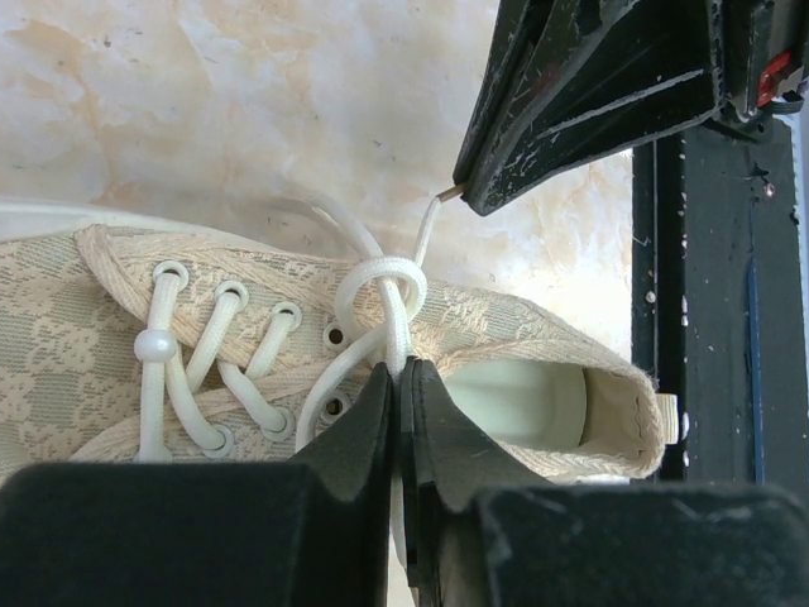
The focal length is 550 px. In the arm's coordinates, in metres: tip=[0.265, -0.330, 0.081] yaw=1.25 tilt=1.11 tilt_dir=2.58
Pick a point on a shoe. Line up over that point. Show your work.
Shoe: pixel (29, 294)
Spot straight below the gripper: (331, 383)
Error right in the image ≈ -0.093 m
Error up in the image ≈ 0.019 m
Image right, in the arm's axes = (cos(yaw), sin(yaw)) = (cos(1.25), sin(1.25)) = (0.315, 0.949)
Image up, in the arm's axes = (-sin(yaw), cos(yaw)) = (-0.949, 0.315)
Move = error right × image right + error up × image up = -0.093 × (0.315, 0.949) + 0.019 × (-0.949, 0.315) = (-0.047, -0.082) m
New position = tip + move = (0.265, -0.330) + (-0.047, -0.082) = (0.218, -0.412) m
Distance to move = √((-0.047)² + (-0.082)²) = 0.095 m
Lined up before the move (within 0.02 m)? 0.095 ≥ 0.02, so no
